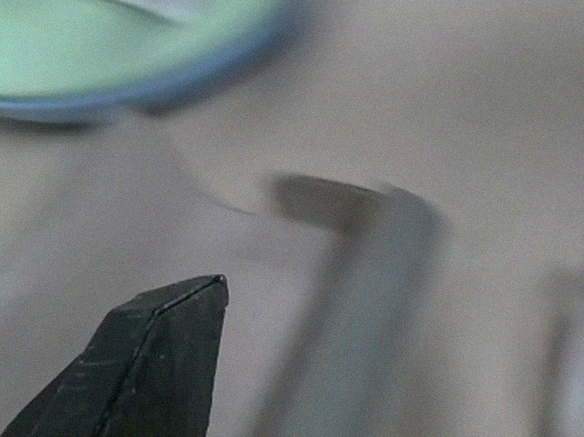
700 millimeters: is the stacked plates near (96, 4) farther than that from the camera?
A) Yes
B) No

B

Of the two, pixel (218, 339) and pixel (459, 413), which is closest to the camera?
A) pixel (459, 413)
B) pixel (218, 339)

B

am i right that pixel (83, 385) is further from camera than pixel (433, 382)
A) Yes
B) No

B

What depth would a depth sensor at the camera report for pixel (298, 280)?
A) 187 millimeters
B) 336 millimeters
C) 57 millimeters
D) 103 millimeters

A

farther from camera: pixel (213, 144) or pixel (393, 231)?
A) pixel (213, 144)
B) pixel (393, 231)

A

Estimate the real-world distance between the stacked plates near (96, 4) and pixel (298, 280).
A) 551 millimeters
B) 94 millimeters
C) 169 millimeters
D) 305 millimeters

C

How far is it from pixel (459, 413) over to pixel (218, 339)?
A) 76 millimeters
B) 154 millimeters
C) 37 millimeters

A

